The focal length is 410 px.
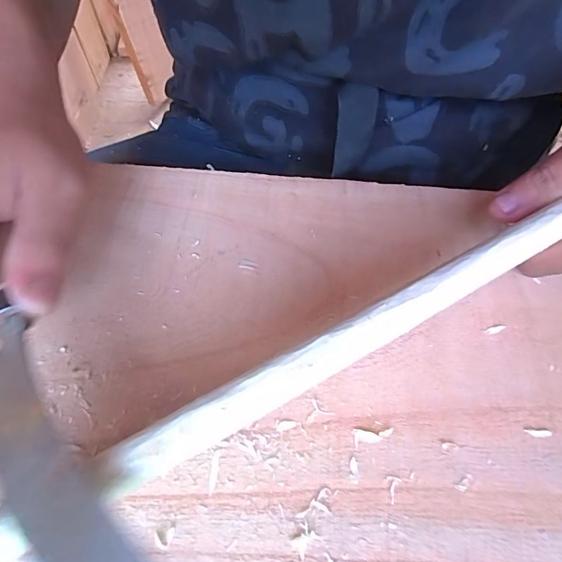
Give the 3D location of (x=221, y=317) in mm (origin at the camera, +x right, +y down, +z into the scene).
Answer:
(-29, 18, 203)

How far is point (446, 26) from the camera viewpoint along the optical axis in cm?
19.4

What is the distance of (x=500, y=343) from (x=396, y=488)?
85 millimetres

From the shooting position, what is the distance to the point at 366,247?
0.739 feet

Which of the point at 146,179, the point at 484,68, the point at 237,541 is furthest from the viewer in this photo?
the point at 146,179

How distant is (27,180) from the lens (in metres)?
0.16

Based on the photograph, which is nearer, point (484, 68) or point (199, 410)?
point (199, 410)

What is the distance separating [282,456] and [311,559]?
0.116 feet

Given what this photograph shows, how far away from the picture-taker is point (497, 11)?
0.19 metres

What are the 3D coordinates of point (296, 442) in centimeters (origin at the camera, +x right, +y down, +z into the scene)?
(0.7, 6.6, 17.1)

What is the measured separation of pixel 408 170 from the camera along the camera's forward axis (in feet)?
0.92

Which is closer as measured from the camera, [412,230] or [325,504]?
[325,504]

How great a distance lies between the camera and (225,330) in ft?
0.65

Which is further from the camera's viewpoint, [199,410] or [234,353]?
[234,353]

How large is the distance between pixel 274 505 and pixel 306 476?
0.02m

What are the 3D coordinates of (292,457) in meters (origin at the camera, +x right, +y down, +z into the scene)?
(0.005, 0.071, 0.168)

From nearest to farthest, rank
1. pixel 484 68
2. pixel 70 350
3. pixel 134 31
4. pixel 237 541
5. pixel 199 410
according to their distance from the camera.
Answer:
pixel 199 410, pixel 237 541, pixel 70 350, pixel 484 68, pixel 134 31

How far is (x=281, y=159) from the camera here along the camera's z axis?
0.984ft

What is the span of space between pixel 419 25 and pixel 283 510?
22.8 centimetres

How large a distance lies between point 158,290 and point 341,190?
4.78 inches

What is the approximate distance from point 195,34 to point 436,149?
16.6 centimetres

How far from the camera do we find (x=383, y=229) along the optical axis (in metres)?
0.23

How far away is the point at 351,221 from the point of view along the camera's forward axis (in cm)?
23.5
